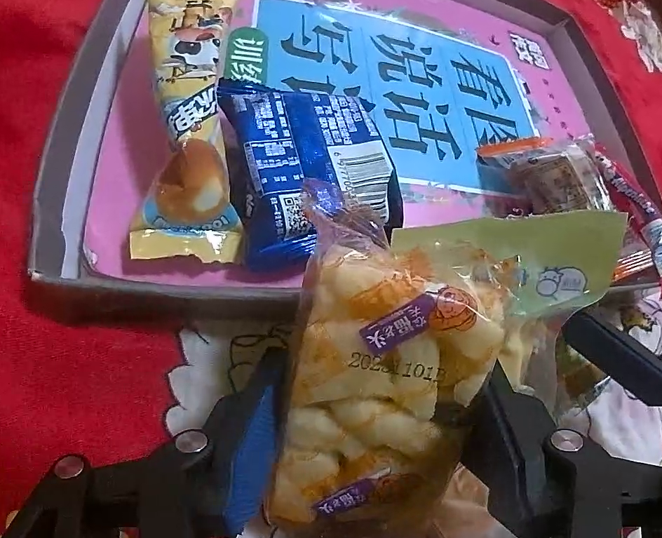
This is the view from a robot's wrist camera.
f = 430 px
Prompt: How far apart, point to point, are the surface at <130, 40> and the surface at <517, 76>, in cm? Tell me briefly.
Response: Just about 23.1 centimeters.

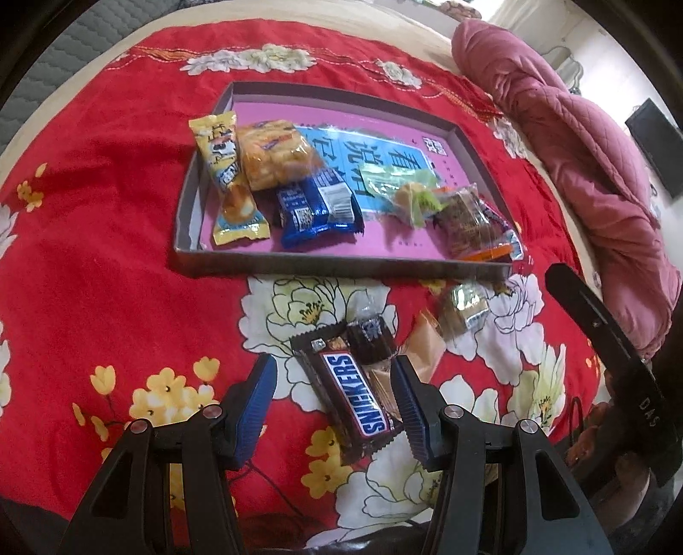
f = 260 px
Prompt: How far apart, point to point, are the surface at <247, 507> and the surface at <235, 165>, in cm? Tell me briefly.
Response: Just about 21.0 centimeters.

